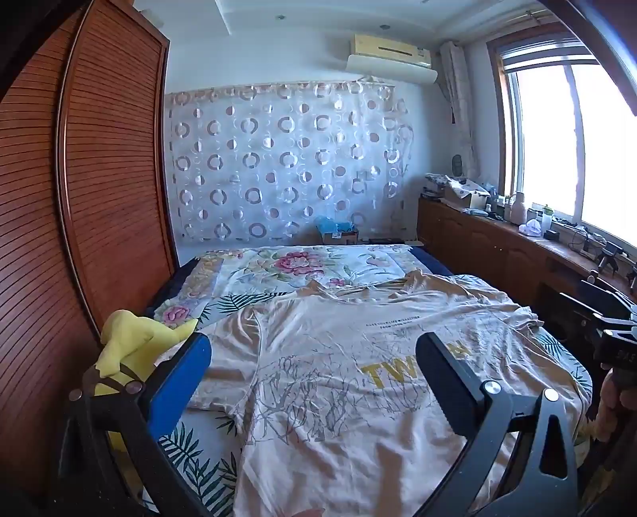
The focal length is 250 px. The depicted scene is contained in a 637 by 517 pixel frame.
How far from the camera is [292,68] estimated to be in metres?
1.59

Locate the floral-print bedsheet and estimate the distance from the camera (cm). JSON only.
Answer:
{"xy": [279, 271], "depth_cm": 124.7}

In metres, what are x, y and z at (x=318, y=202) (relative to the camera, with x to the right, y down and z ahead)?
(0.051, -0.567, 2.081)

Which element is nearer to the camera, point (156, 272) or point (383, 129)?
point (156, 272)

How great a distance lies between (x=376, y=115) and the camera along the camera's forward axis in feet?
5.95

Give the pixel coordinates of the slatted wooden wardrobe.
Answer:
[80,199]

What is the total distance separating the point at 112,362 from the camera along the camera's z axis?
34.8 centimetres

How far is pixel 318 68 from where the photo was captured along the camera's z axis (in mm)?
1612

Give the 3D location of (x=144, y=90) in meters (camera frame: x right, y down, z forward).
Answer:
(-0.777, -0.825, 0.710)

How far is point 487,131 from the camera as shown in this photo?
144.6 cm

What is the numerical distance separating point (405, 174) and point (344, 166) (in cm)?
58.6

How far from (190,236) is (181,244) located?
12.6 centimetres

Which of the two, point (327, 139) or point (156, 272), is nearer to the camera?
point (156, 272)

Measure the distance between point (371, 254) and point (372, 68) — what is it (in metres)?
1.64

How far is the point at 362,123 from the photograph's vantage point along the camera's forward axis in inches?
72.19

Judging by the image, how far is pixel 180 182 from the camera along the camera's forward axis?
72.67 inches

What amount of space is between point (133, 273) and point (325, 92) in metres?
1.94

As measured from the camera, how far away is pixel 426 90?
1.73 meters
